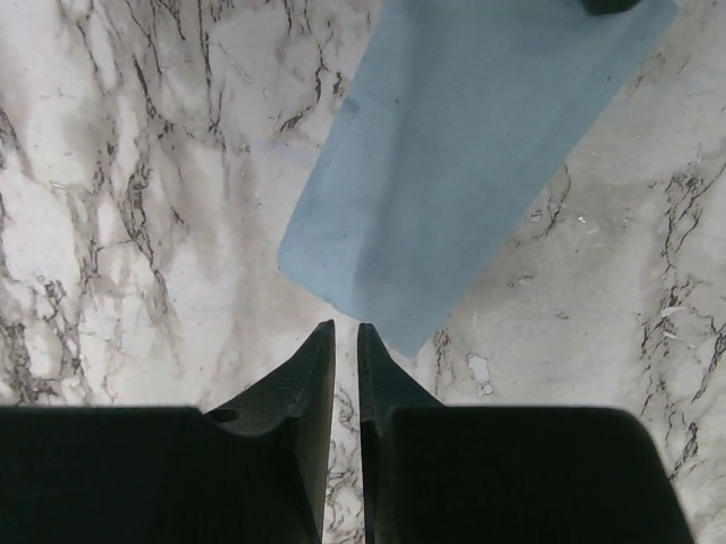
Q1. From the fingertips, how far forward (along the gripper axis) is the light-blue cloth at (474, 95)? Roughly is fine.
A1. 5 cm

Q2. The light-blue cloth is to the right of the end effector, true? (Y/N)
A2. Y

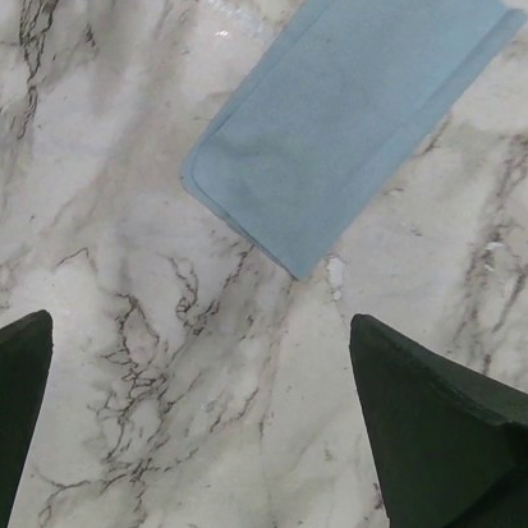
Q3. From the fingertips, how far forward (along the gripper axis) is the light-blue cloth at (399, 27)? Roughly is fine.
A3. 12 cm

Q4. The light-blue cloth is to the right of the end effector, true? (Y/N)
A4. Y

